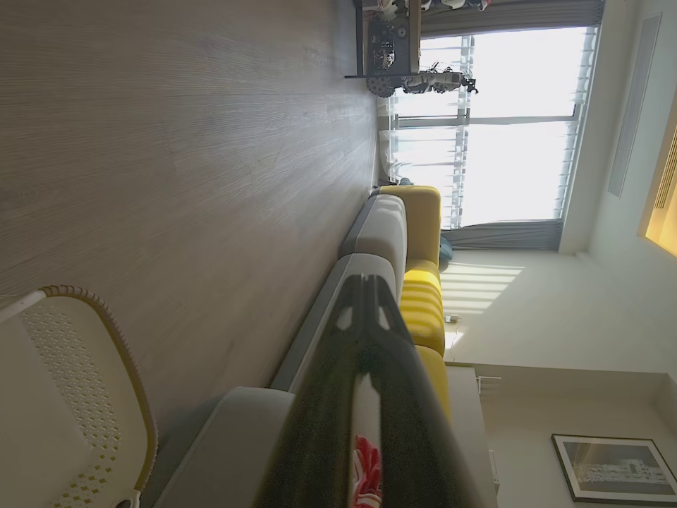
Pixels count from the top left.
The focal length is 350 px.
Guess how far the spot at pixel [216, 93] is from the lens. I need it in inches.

about 34.2 inches

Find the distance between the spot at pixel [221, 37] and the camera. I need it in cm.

about 87.3 centimetres

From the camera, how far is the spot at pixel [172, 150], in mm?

about 725 millimetres

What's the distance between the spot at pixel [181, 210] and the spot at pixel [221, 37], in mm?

about 468 millimetres

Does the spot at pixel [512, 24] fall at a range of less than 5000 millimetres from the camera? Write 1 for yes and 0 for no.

1

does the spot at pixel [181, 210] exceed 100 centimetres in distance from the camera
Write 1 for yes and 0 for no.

0

